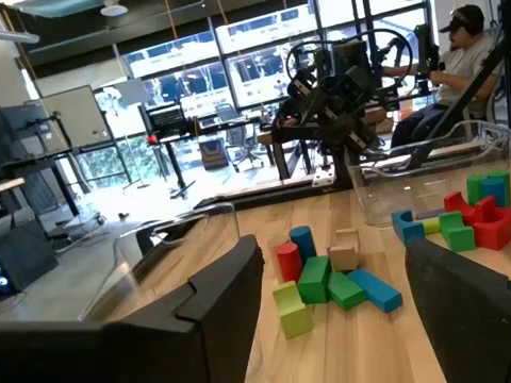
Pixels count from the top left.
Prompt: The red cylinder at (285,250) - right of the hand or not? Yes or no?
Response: No.

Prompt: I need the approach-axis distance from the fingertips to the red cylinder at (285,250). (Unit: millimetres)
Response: The red cylinder at (285,250): 283 millimetres.

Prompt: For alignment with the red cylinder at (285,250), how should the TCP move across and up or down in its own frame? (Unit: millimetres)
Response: The gripper should go 32 millimetres to the left and 155 millimetres down.

